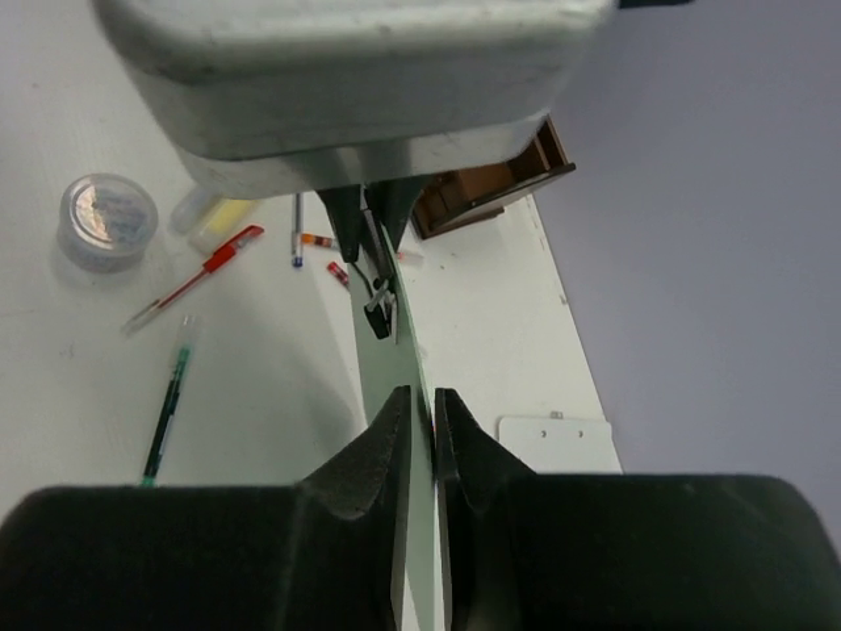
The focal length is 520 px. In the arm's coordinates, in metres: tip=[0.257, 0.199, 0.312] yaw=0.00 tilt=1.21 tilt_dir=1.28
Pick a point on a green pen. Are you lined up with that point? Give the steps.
Green pen: pixel (185, 345)
Going straight down, the gripper lands at: (175, 441)
Offset right in the image: about 0.000 m
Offset up in the image: about 0.077 m
Image right, in the arm's axes = (cos(yaw), sin(yaw)) = (cos(0.00), sin(0.00)) = (1.000, 0.000)
Image up, in the arm's axes = (-sin(yaw), cos(yaw)) = (0.000, 1.000)
Move = offset right * image right + offset up * image up = 0.000 * (1.000, 0.000) + 0.077 * (0.000, 1.000) = (0.000, 0.077) m
New position = tip + move = (0.257, 0.199) + (0.000, 0.077) = (0.257, 0.276) m
Distance to move = sqrt(0.000^2 + 0.077^2) = 0.077 m
Lined up (within 0.02 m)? 0.077 >= 0.02, so no
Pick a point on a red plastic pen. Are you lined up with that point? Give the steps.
Red plastic pen: pixel (241, 239)
Going straight down, the gripper lands at: (175, 441)
Offset right in the image: about 0.034 m
Offset up in the image: about 0.176 m
Image right, in the arm's axes = (cos(yaw), sin(yaw)) = (cos(0.00), sin(0.00)) = (1.000, 0.000)
Image up, in the arm's axes = (-sin(yaw), cos(yaw)) = (0.000, 1.000)
Move = offset right * image right + offset up * image up = 0.034 * (1.000, 0.000) + 0.176 * (0.000, 1.000) = (0.034, 0.176) m
New position = tip + move = (0.257, 0.199) + (0.034, 0.176) = (0.291, 0.375) m
Distance to move = sqrt(0.034^2 + 0.176^2) = 0.179 m
Lined up (within 0.02 m)? 0.179 >= 0.02, so no
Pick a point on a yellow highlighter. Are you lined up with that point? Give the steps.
Yellow highlighter: pixel (229, 213)
Going straight down, the gripper lands at: (175, 441)
Offset right in the image: about 0.020 m
Offset up in the image: about 0.196 m
Image right, in the arm's axes = (cos(yaw), sin(yaw)) = (cos(0.00), sin(0.00)) = (1.000, 0.000)
Image up, in the arm's axes = (-sin(yaw), cos(yaw)) = (0.000, 1.000)
Move = offset right * image right + offset up * image up = 0.020 * (1.000, 0.000) + 0.196 * (0.000, 1.000) = (0.020, 0.196) m
New position = tip + move = (0.257, 0.199) + (0.020, 0.196) = (0.277, 0.395) m
Distance to move = sqrt(0.020^2 + 0.196^2) = 0.197 m
Lined up (within 0.02 m)? 0.197 >= 0.02, so no
